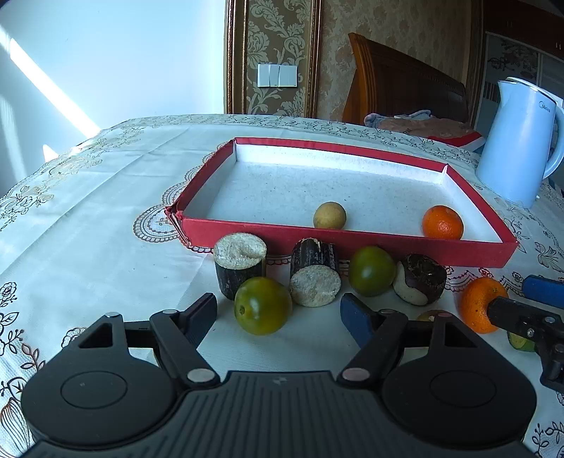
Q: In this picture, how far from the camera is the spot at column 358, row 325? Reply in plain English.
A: Maybe 10.8 cm.
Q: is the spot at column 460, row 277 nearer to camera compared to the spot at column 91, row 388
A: No.
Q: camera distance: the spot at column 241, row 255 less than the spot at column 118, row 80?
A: Yes.
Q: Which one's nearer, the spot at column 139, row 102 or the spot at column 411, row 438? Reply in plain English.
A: The spot at column 411, row 438 is closer to the camera.
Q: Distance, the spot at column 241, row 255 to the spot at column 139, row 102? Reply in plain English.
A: That's roughly 84.2 cm.
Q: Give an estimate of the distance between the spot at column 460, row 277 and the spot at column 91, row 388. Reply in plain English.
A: approx 25.5 cm
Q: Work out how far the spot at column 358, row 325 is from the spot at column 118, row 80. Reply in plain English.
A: They're about 93.1 cm apart.
